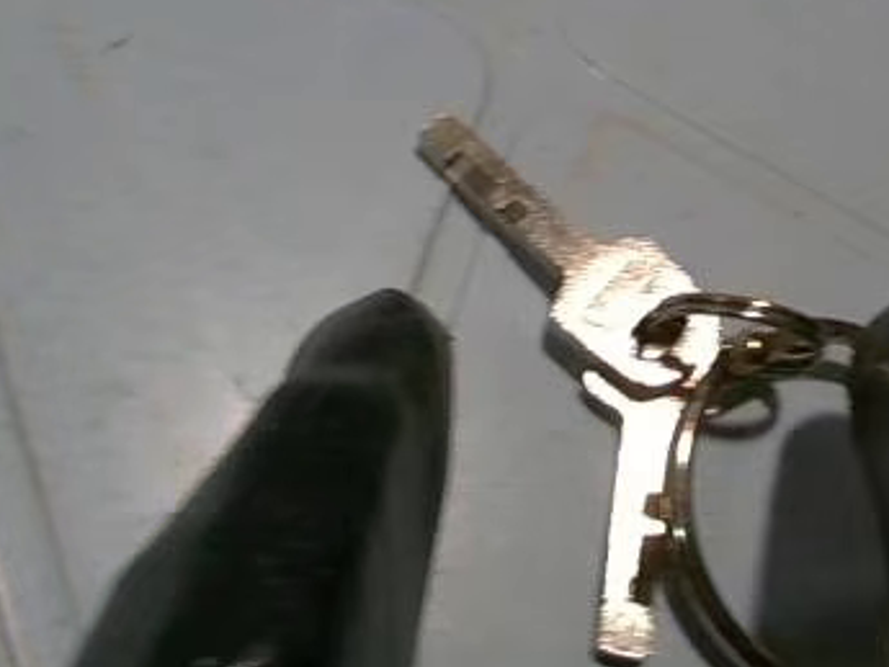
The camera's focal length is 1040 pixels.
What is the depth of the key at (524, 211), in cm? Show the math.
True size ≈ 4.1 cm
Opposite edges: (433, 120), (690, 377)
Size in pixels = √((690 − 433)² + (377 − 120)²) = 363 px
Distance = focal length × true size / size in pixels = 1040 × 4.1 / 363 = 11.7 cm
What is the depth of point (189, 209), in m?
0.104
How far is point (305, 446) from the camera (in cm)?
7.5
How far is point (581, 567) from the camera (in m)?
0.102
